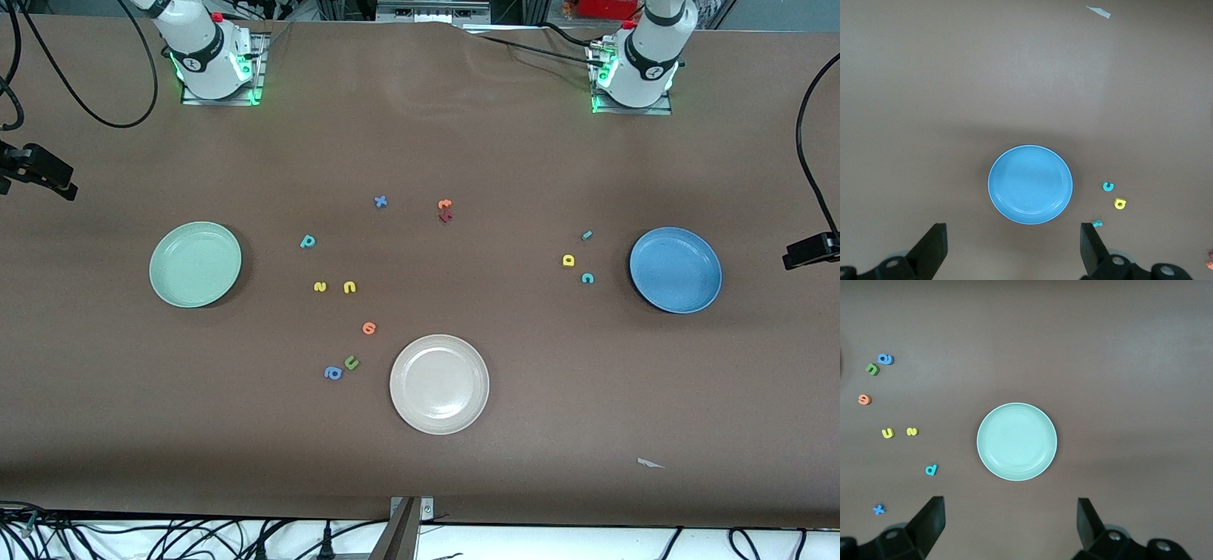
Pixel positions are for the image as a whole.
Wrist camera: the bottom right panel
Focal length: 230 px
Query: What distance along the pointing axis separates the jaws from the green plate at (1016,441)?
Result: about 0.411 meters
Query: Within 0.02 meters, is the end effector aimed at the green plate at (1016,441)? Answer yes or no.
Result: no
